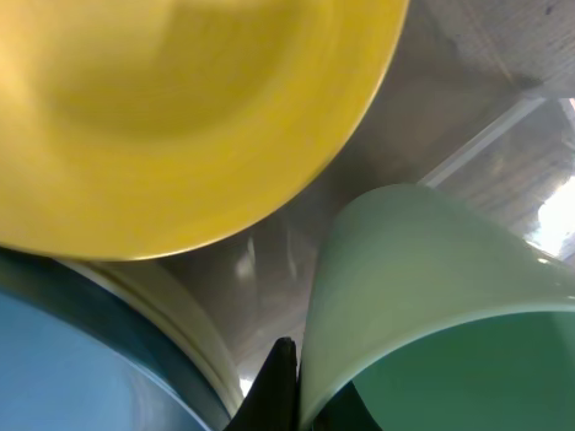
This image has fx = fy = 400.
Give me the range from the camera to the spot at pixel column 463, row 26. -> Close to 5 inches.
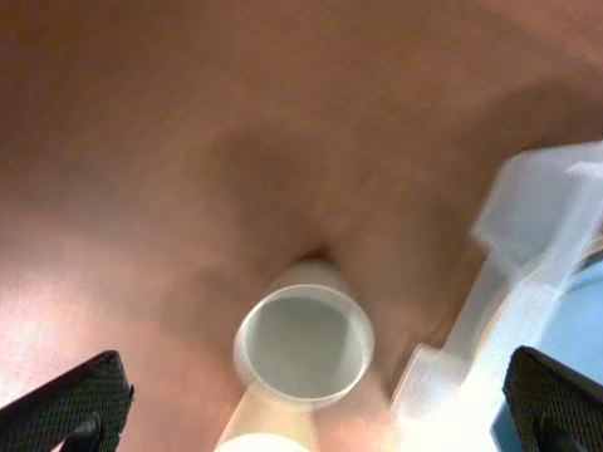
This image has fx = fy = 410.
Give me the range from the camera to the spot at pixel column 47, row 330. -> Close to 14 inches.
